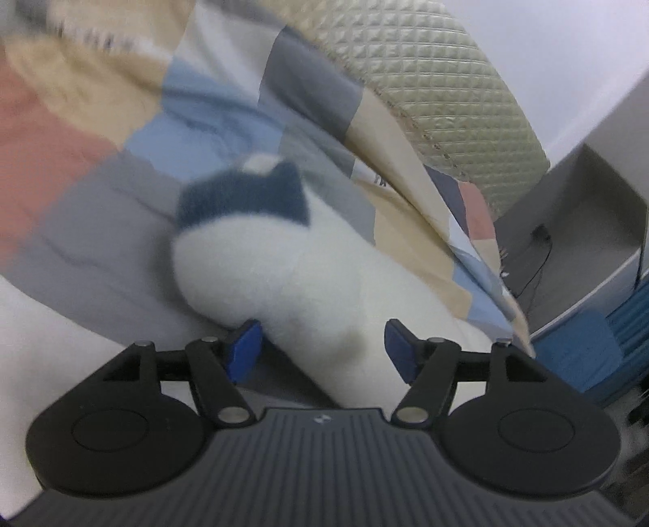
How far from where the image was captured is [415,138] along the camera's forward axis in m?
0.928

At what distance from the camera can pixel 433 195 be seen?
20.63 inches

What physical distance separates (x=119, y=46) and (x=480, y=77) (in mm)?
1005

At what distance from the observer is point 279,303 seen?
17.5cm

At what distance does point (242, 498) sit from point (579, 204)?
188.5 centimetres

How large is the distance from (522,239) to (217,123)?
1.593 meters

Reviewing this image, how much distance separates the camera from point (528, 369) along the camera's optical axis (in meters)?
0.073

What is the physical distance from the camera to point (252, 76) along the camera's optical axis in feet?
1.383

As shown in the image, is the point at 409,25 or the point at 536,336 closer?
the point at 409,25

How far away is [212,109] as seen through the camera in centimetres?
33.8

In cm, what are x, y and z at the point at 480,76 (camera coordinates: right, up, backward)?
(51.5, 59.9, -78.9)

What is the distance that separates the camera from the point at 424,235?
20.09 inches

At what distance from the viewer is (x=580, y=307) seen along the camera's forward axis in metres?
1.102

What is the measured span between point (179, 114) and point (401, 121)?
753 mm

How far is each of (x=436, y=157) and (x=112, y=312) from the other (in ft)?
3.443

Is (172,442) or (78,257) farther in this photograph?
(78,257)

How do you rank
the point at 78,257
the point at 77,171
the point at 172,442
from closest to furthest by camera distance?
the point at 172,442 < the point at 78,257 < the point at 77,171

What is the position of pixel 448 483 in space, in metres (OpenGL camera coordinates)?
(0.022, -0.040, -0.039)

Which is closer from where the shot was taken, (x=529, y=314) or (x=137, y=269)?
(x=137, y=269)

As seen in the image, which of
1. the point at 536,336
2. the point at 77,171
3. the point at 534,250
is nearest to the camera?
the point at 77,171

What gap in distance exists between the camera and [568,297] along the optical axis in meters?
1.156

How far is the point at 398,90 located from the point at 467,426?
96.0cm

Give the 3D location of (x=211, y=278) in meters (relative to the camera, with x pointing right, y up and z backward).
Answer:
(-0.066, -0.013, -0.168)
